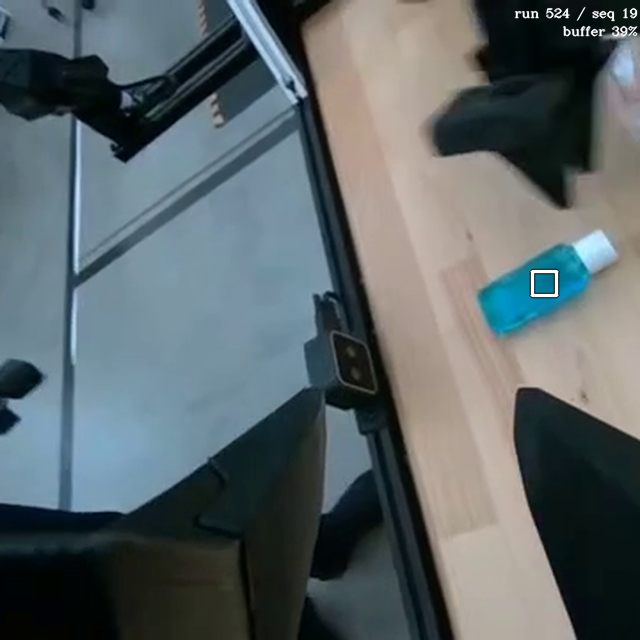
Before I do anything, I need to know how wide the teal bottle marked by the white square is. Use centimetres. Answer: Approximately 3.9 cm.
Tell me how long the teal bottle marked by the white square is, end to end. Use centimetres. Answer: Approximately 9.2 cm.
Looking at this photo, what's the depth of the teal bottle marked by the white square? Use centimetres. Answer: Approximately 37.2 cm.
